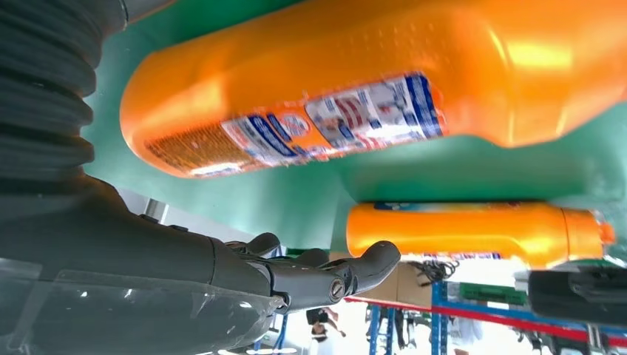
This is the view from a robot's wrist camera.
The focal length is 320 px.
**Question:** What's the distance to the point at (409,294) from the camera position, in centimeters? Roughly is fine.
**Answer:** The camera is 75 centimeters from the point at (409,294).

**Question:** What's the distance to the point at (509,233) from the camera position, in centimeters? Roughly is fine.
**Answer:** The camera is 32 centimeters from the point at (509,233).

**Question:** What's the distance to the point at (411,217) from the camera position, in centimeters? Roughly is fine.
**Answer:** The camera is 37 centimeters from the point at (411,217).

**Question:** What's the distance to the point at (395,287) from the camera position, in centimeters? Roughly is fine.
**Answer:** The camera is 72 centimeters from the point at (395,287).

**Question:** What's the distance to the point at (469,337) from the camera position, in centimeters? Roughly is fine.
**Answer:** The camera is 223 centimeters from the point at (469,337).

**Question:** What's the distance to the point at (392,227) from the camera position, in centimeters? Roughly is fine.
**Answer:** The camera is 38 centimeters from the point at (392,227).

